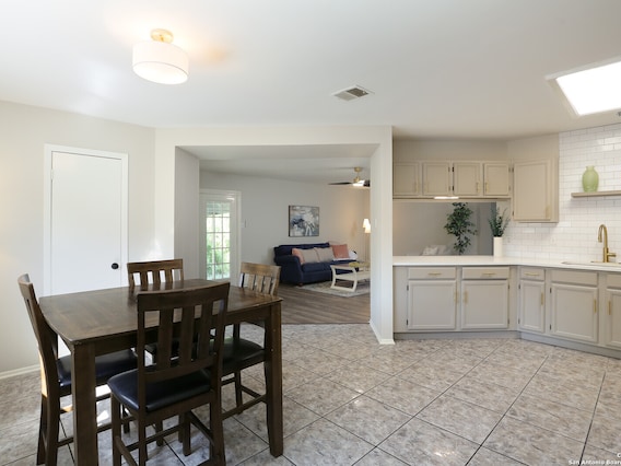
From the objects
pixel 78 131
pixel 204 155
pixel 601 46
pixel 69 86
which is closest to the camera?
pixel 601 46

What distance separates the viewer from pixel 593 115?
330 centimetres

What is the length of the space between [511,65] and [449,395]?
7.86 ft

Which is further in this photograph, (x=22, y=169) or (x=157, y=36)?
(x=22, y=169)

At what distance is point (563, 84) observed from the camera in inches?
106

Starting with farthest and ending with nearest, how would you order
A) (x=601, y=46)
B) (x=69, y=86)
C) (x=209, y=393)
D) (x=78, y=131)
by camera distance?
(x=78, y=131), (x=69, y=86), (x=601, y=46), (x=209, y=393)

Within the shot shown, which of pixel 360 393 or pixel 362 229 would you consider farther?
pixel 362 229

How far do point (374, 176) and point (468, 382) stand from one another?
2.33 metres

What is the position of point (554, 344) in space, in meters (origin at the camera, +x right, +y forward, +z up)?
(2.58, 3.57, -1.17)

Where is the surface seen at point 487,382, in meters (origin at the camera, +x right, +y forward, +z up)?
(1.43, 2.75, -1.21)

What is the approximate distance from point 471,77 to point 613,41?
79 centimetres

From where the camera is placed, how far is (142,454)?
1452 millimetres

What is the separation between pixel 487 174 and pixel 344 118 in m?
1.94

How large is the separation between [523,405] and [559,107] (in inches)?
102

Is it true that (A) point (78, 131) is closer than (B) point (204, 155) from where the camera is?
Yes

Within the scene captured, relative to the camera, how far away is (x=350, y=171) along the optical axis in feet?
22.5

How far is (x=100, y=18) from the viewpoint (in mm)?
1793

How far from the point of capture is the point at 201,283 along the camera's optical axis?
2.51m

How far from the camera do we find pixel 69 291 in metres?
3.17

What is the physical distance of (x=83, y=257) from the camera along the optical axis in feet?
10.7

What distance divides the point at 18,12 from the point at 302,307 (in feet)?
14.7

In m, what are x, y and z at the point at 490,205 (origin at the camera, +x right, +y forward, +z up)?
(2.55, 4.80, 0.39)

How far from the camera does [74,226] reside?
3198 mm
